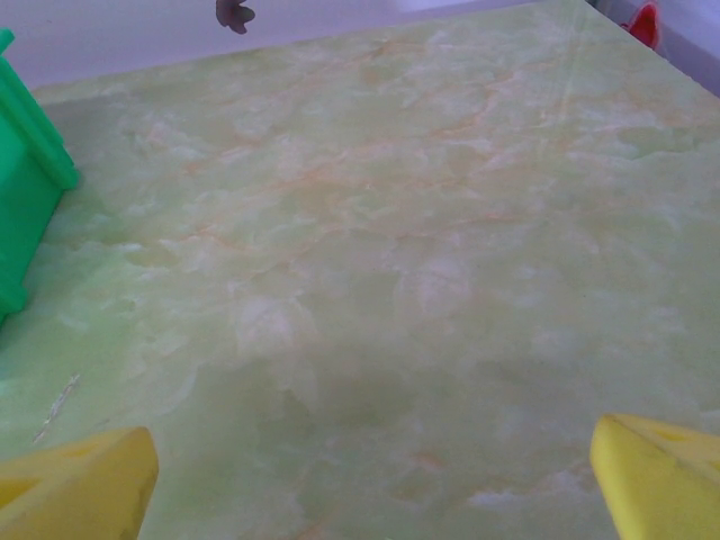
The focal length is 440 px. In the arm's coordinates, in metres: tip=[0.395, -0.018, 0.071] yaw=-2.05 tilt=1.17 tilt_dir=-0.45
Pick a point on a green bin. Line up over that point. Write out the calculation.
Green bin: at (28, 191)
Where the gripper would land: (387, 513)
Offset right in the picture ~ -0.178 m
Offset up in the picture ~ 0.150 m
Picture right, in the arm's axes = (cos(yaw), sin(yaw)) = (cos(-2.05), sin(-2.05)) = (-0.461, -0.887)
Picture up, in the arm's axes = (-sin(yaw), cos(yaw)) = (0.887, -0.461)
Move = offset right * picture right + offset up * picture up = -0.178 * (-0.461, -0.887) + 0.150 * (0.887, -0.461) = (0.215, 0.089) m
Goal = tip + move = (0.395, -0.018) + (0.215, 0.089) = (0.610, 0.071) m
Length of the move = sqrt(0.215**2 + 0.089**2) = 0.233 m
Lined up to begin with (within 0.02 m)? 0.233 >= 0.02, so no
